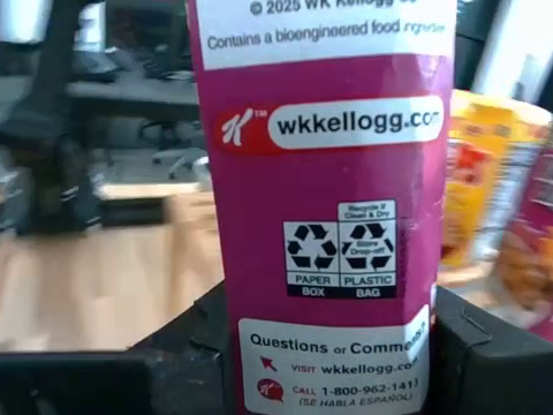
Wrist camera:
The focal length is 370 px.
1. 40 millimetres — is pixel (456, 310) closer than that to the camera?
no
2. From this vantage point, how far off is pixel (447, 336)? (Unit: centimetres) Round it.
approx. 6 centimetres
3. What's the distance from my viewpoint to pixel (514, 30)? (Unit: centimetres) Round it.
approx. 277 centimetres
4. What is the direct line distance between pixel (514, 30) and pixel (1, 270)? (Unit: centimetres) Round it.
approx. 346 centimetres
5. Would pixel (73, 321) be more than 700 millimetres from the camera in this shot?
no
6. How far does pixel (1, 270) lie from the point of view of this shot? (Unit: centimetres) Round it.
approx. 46 centimetres
